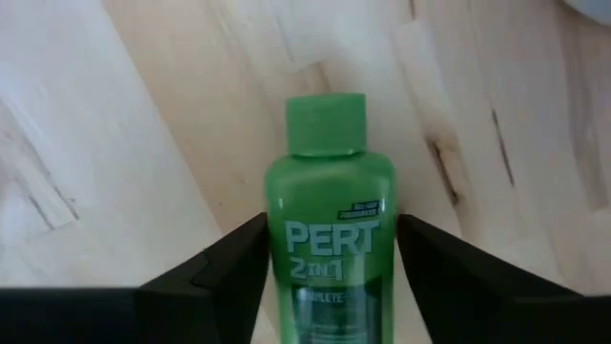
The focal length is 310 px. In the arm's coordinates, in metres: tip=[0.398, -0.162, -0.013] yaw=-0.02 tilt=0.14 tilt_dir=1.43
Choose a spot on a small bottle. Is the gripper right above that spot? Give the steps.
Small bottle: at (328, 229)
Spot straight below the gripper: (335, 226)
Error right in the image ~ -0.005 m
Error up in the image ~ 0.011 m
Image right, in the arm's axes = (cos(yaw), sin(yaw)) = (cos(-0.02), sin(-0.02)) = (1.000, -0.020)
Image up, in the arm's axes = (-sin(yaw), cos(yaw)) = (0.020, 1.000)
Move = error right * image right + error up * image up = -0.005 * (1.000, -0.020) + 0.011 * (0.020, 1.000) = (-0.005, 0.011) m
Target = tip + move = (0.398, -0.162) + (-0.005, 0.011) = (0.393, -0.151) m
Length of the move = sqrt((-0.005)**2 + 0.011**2) = 0.012 m
Lined up (within 0.02 m)? 0.012 < 0.02, so yes
